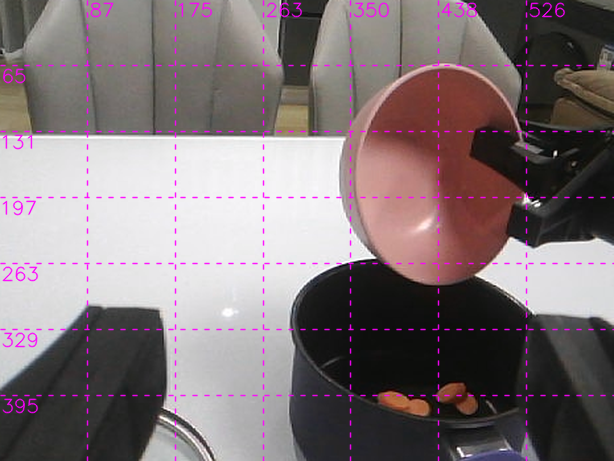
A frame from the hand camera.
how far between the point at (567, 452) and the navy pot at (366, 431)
29.9cm

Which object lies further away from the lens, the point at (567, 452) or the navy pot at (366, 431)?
the navy pot at (366, 431)

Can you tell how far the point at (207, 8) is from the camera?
131.2cm

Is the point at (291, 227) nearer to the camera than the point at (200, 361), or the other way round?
the point at (200, 361)

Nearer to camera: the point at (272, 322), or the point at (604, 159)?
the point at (604, 159)

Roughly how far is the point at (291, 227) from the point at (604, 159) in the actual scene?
41.4cm

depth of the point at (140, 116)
135.4cm

